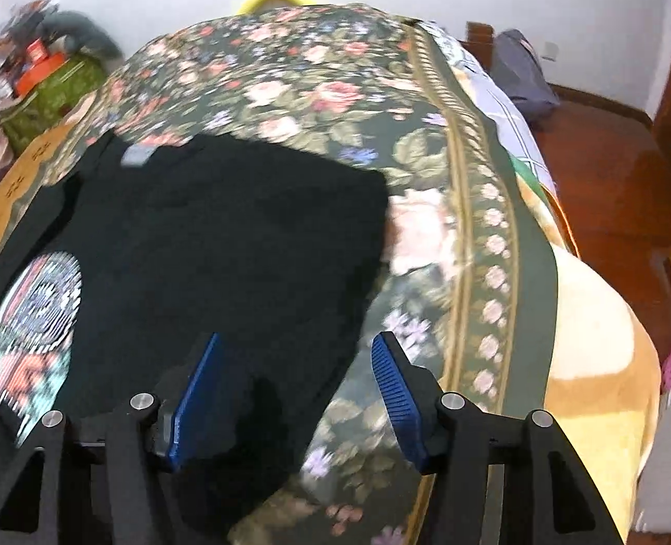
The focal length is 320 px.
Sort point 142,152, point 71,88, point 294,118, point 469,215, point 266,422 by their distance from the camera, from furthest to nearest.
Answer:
1. point 71,88
2. point 294,118
3. point 142,152
4. point 469,215
5. point 266,422

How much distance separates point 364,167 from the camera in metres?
0.208

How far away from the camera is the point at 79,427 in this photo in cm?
5.7

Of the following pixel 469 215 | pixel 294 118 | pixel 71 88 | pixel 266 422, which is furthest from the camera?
pixel 71 88

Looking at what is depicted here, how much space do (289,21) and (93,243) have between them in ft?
1.901

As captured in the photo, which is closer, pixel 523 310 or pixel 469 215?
pixel 523 310

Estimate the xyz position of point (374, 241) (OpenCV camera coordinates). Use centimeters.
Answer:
(2.2, -1.8, 18.0)

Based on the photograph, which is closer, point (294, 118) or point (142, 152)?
point (142, 152)

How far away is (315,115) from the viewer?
0.248 meters

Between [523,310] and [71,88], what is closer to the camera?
[523,310]

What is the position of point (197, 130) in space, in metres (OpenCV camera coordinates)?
(-0.118, -0.125, 0.242)

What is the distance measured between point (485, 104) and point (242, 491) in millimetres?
460

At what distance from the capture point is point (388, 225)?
0.609ft

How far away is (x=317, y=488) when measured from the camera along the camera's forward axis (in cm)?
14.0

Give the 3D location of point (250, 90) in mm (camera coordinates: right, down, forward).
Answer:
(-81, -182, 276)

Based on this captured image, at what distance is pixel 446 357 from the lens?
160 millimetres

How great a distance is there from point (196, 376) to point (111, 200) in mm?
196

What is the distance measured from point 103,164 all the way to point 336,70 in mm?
256

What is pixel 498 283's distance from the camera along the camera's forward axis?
16.1 centimetres

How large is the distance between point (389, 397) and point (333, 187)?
133 millimetres

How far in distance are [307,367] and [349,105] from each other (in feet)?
0.703

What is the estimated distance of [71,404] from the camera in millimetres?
122

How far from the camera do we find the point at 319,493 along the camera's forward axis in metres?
0.139
